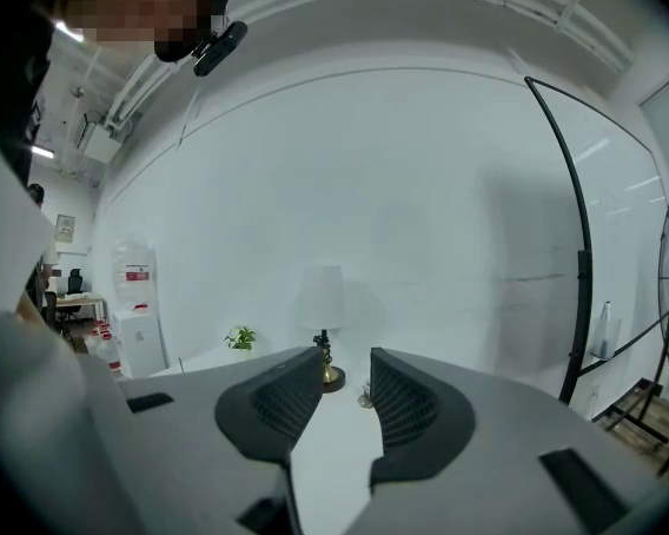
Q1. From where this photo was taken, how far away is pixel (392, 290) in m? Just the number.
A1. 0.608

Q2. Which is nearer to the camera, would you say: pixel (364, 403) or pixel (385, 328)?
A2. pixel (364, 403)

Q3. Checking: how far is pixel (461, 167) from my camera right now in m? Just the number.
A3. 0.551

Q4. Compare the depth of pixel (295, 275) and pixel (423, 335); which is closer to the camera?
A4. pixel (423, 335)

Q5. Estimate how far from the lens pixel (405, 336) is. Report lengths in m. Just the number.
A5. 0.587

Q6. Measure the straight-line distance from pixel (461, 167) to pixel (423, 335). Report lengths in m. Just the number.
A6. 0.667

